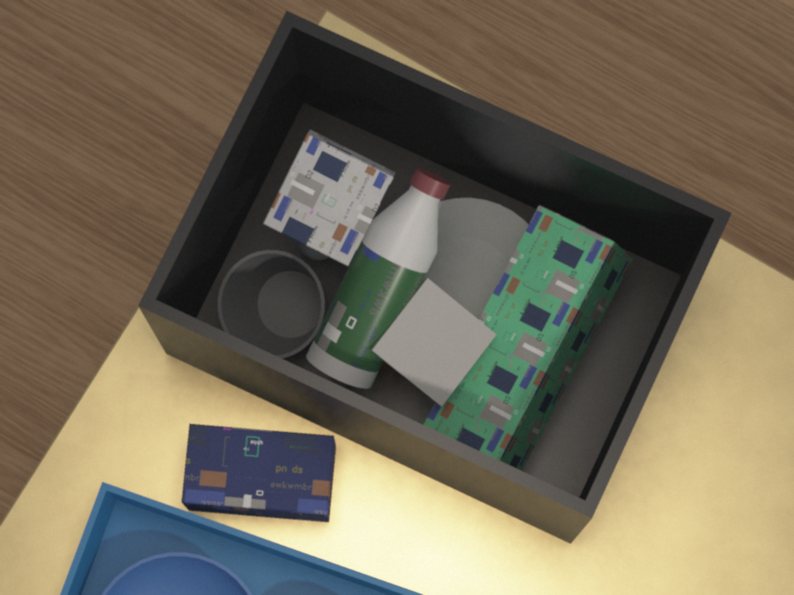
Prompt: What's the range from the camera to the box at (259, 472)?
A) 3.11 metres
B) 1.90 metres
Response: B

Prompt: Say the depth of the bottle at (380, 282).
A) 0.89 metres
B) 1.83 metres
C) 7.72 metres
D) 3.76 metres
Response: B

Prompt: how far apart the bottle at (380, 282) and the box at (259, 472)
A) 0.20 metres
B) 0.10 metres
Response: A

